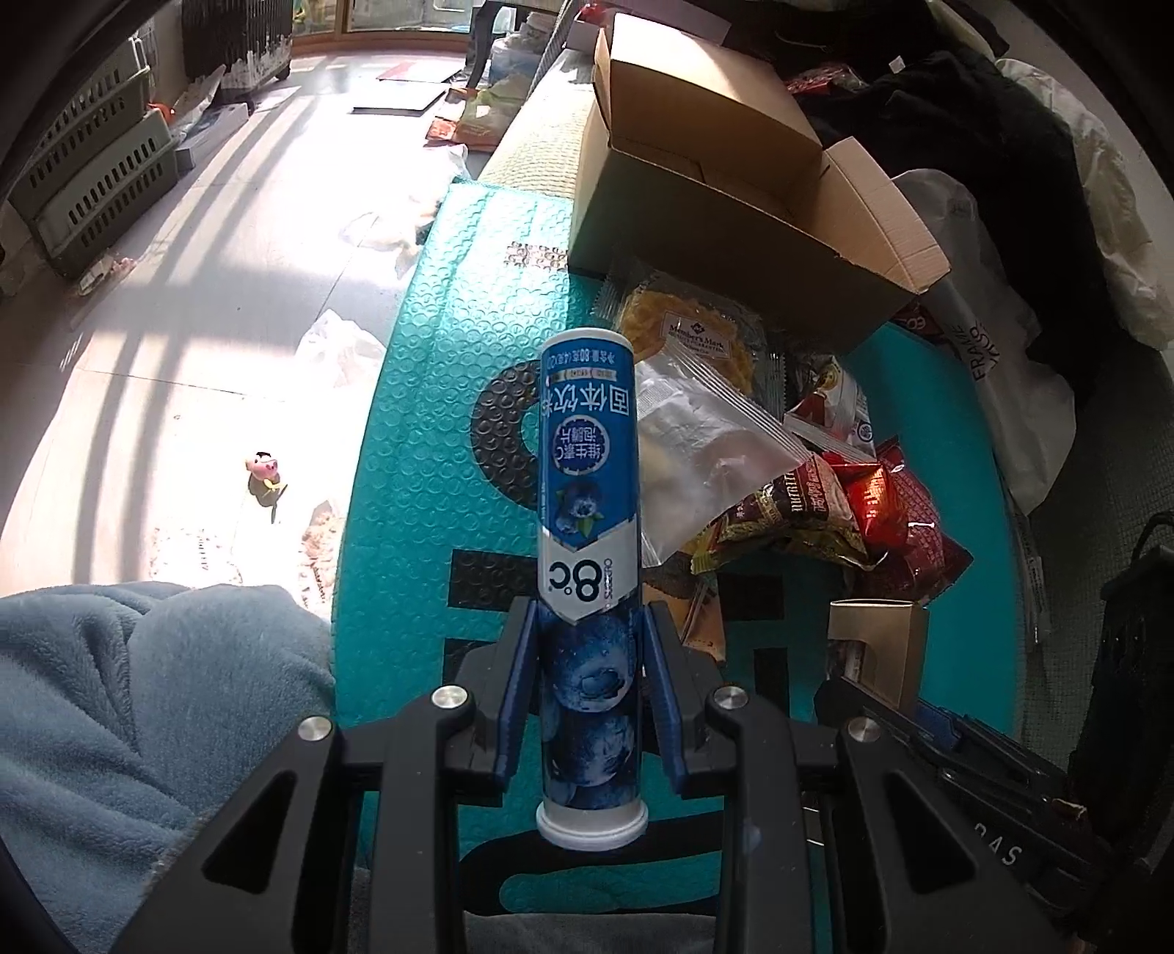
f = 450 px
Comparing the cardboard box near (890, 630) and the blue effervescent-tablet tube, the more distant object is the cardboard box.
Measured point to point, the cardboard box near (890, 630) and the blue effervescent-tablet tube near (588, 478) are 12 centimeters apart.
